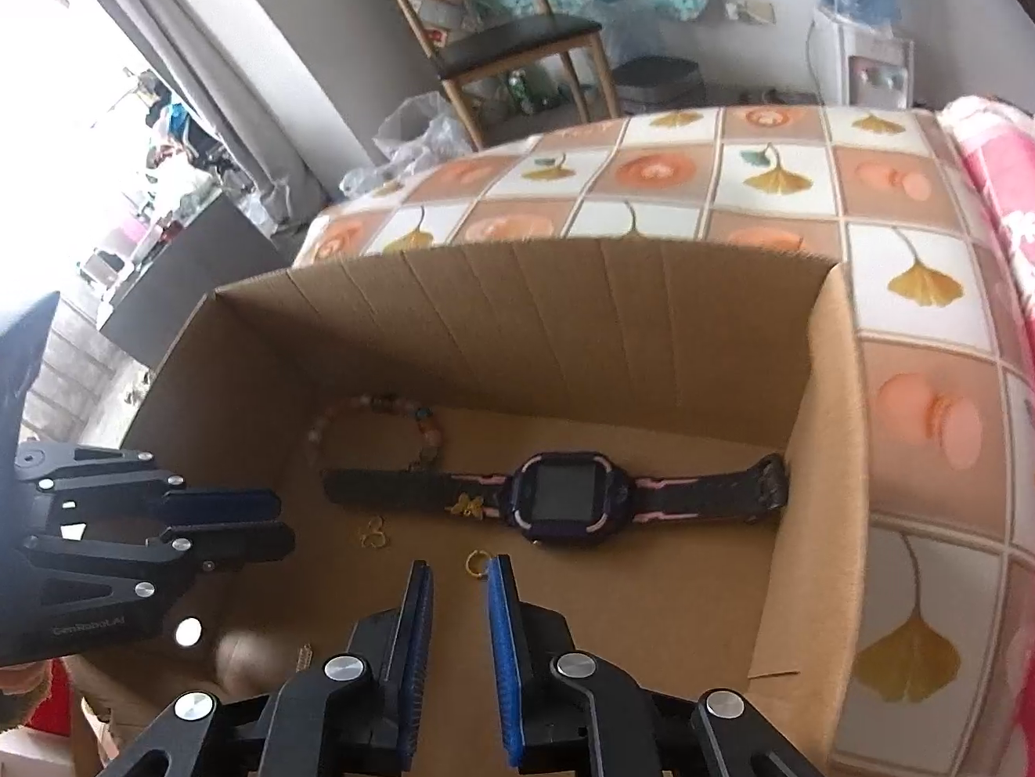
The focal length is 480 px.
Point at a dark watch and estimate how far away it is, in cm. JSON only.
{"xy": [565, 496], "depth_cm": 20.3}
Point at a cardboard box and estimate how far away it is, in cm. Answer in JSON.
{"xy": [670, 358], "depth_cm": 17.0}
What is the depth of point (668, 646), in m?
0.172
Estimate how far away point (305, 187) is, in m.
1.482
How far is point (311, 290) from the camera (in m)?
0.222
